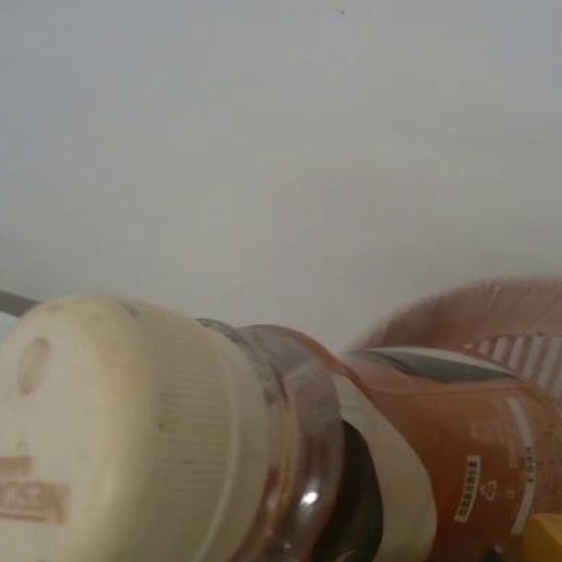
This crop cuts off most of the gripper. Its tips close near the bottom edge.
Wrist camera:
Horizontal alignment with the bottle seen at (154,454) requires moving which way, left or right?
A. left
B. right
A.
